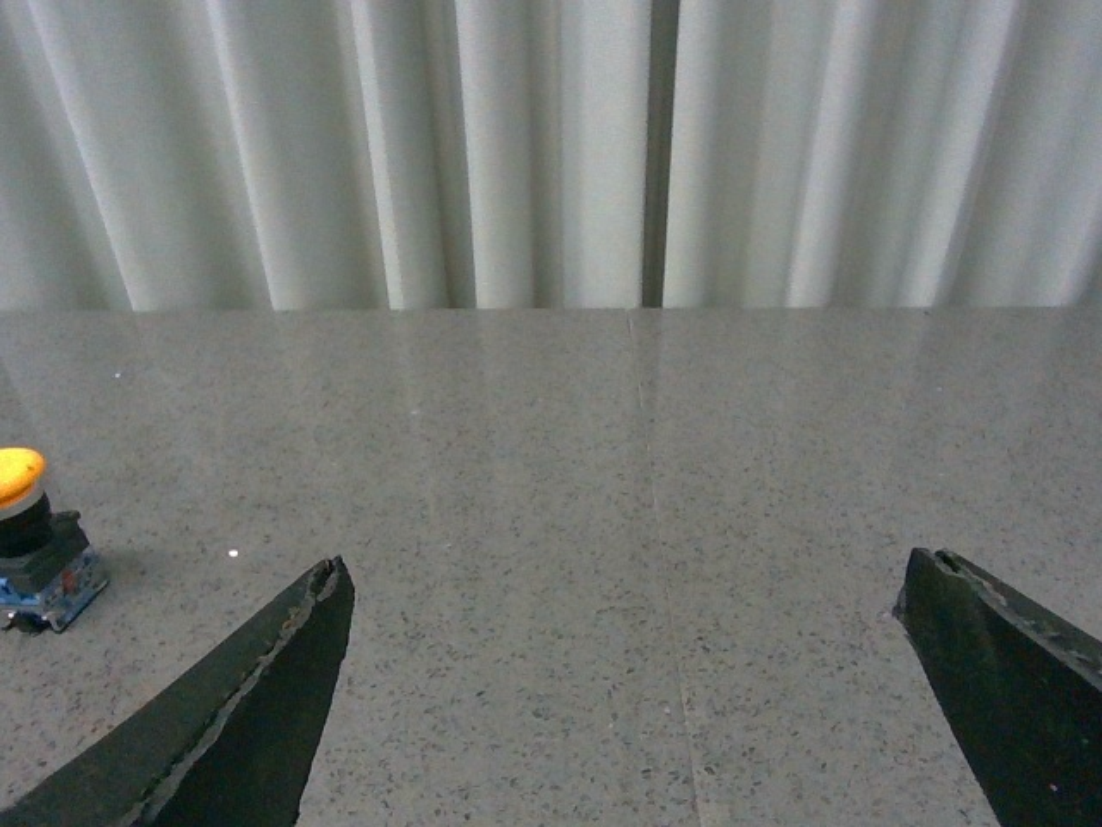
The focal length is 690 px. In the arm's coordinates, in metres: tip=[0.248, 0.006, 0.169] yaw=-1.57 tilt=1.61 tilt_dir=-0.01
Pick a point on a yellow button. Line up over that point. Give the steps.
Yellow button: pixel (21, 464)
Going straight down, the gripper lands: below the image
Gap right in the image ~ -0.236 m
Gap up in the image ~ 0.169 m
Image right, in the arm's axes = (cos(yaw), sin(yaw)) = (cos(-1.57), sin(-1.57)) = (0.001, -1.000)
Image up, in the arm's axes = (-sin(yaw), cos(yaw)) = (1.000, 0.001)
Move = gap right * image right + gap up * image up = -0.236 * (0.001, -1.000) + 0.169 * (1.000, 0.001) = (0.169, 0.236) m
Target = tip + move = (0.248, 0.006) + (0.169, 0.236) = (0.417, 0.242) m
Length of the move = sqrt(0.169**2 + 0.236**2) = 0.290 m
Lined up before moving (within 0.02 m)? 0.290 >= 0.02, so no
